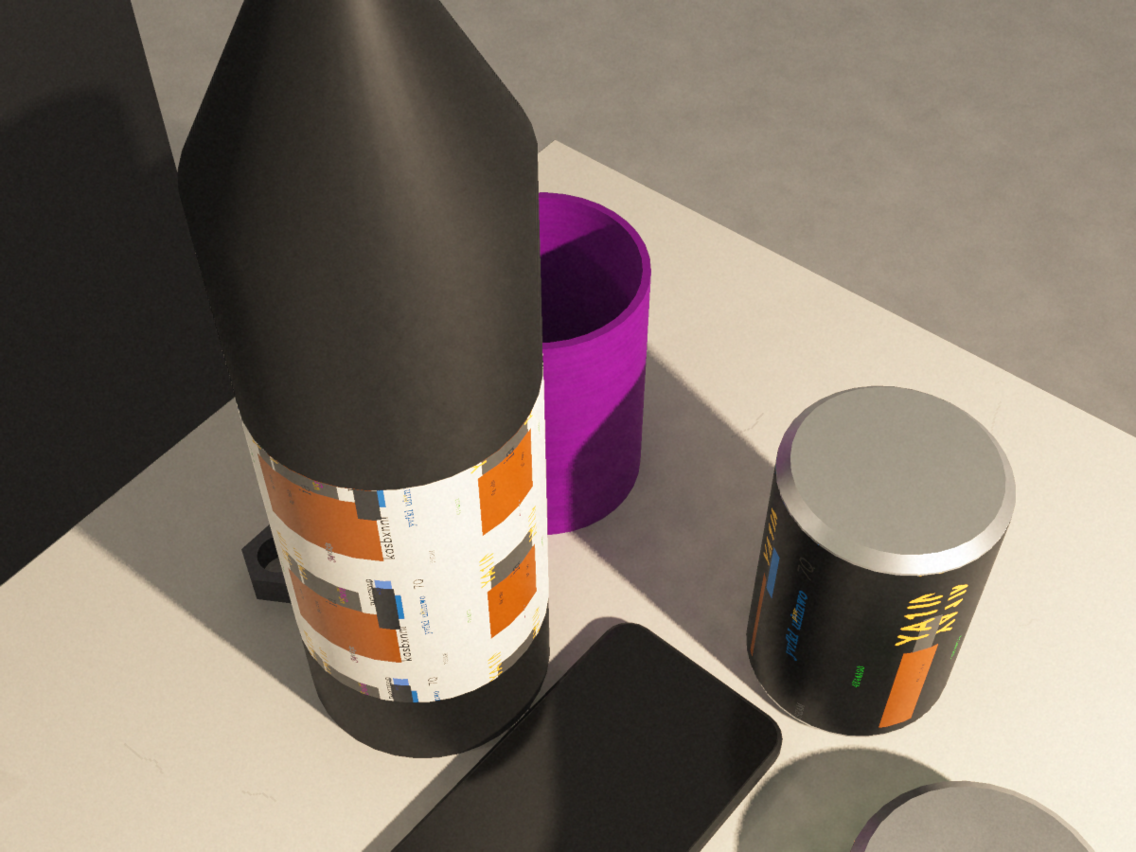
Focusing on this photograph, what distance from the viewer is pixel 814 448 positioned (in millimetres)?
454

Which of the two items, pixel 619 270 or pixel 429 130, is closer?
pixel 429 130

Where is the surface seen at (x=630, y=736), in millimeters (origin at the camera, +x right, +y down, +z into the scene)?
(22, 108, 503)

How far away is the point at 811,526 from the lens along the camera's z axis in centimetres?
43.8

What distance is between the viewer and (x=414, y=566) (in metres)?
0.416

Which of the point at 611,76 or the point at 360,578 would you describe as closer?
the point at 360,578

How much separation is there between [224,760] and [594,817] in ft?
0.431

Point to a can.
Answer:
[875,557]

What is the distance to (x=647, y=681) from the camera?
0.517 meters

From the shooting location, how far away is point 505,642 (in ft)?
1.544

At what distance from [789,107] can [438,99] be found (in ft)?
5.742

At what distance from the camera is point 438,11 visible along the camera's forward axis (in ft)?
1.068

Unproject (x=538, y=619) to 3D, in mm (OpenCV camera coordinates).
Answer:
(-10, 65, 487)

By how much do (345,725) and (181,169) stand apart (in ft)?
0.760

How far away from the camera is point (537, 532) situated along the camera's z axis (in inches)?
17.78

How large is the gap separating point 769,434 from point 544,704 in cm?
15.8

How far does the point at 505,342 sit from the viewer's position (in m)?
0.369

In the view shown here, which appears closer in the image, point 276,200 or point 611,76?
point 276,200
